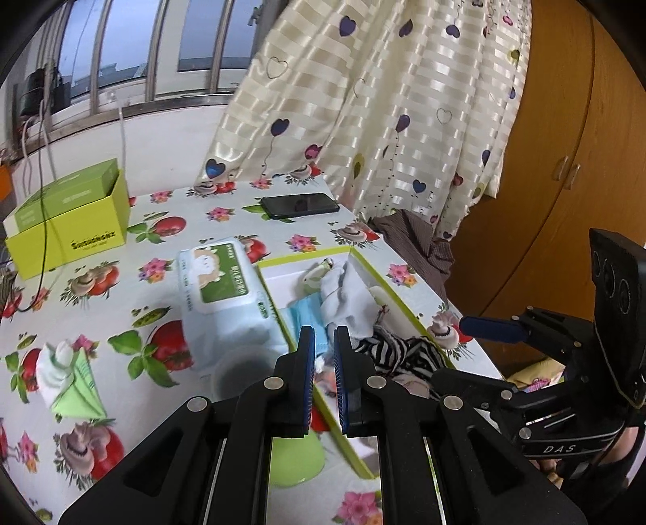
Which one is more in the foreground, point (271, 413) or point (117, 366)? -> point (271, 413)
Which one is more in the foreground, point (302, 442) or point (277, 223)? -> point (302, 442)
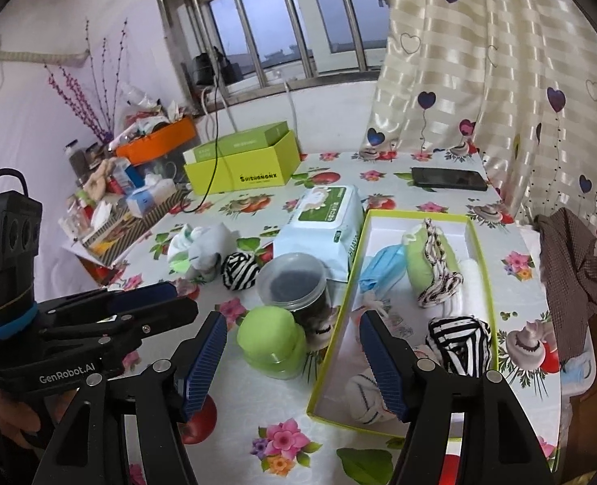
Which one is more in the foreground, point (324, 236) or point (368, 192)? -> point (324, 236)
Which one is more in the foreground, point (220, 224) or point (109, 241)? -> point (220, 224)
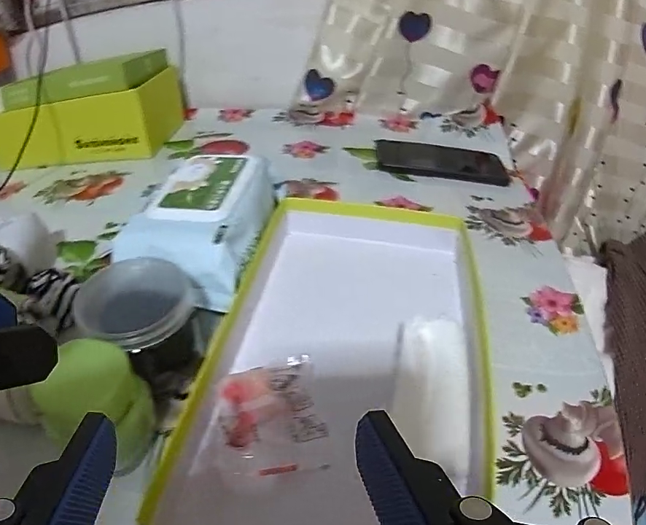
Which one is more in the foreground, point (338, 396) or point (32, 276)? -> point (338, 396)
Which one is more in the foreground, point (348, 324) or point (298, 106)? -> point (348, 324)
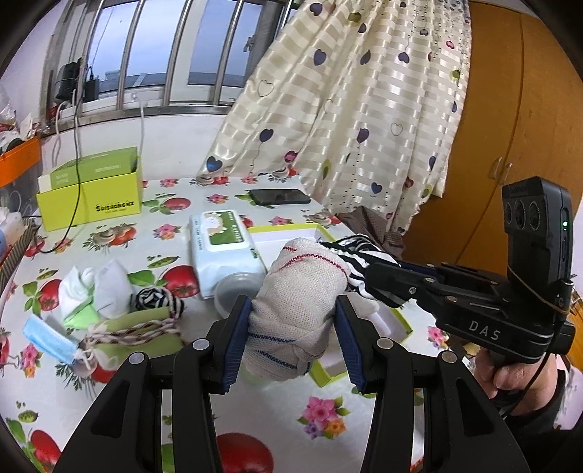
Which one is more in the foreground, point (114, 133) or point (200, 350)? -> point (200, 350)
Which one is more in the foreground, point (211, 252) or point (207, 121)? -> point (211, 252)
